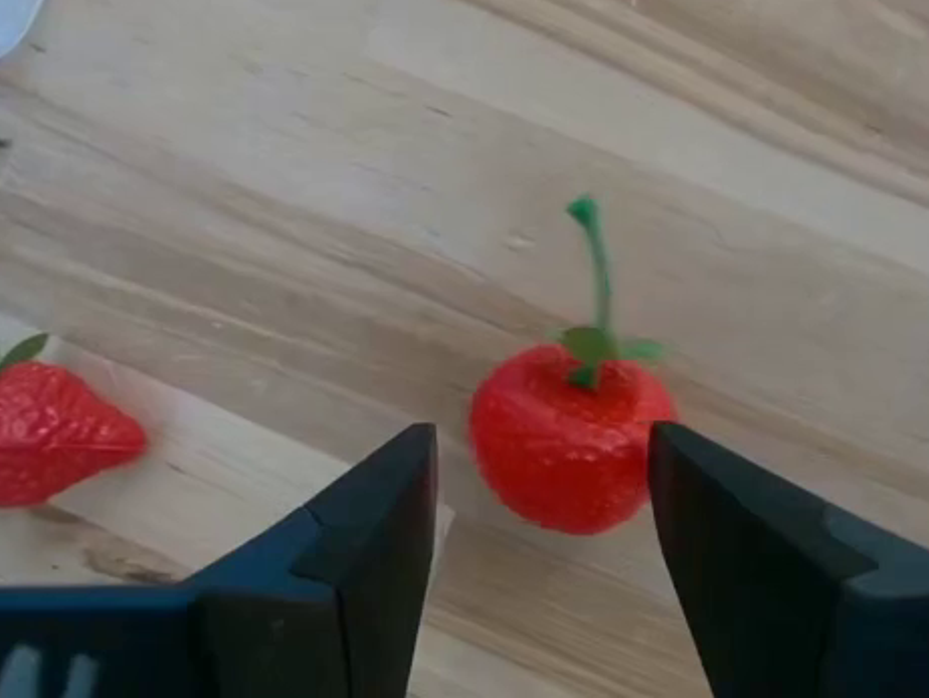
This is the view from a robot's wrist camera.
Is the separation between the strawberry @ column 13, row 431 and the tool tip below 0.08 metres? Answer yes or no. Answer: no
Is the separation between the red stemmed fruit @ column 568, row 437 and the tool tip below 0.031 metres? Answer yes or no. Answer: yes
